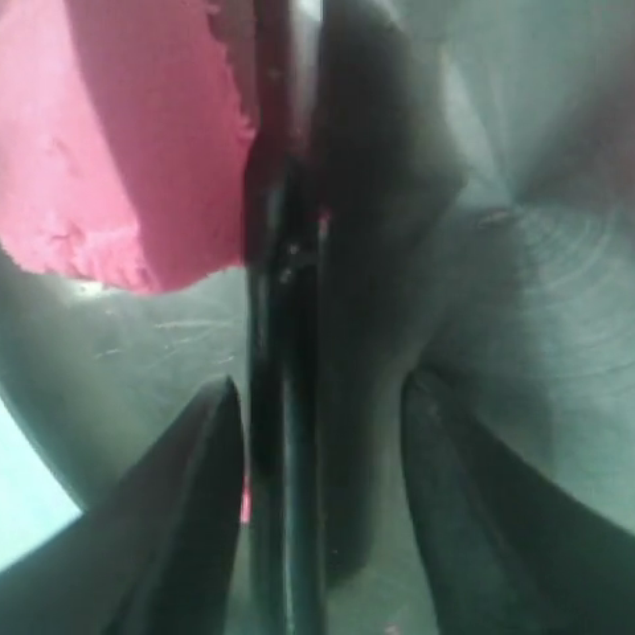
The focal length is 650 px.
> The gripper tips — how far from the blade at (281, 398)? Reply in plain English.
The blade at (281, 398) lies roughly 1.7 cm from the fingertips.
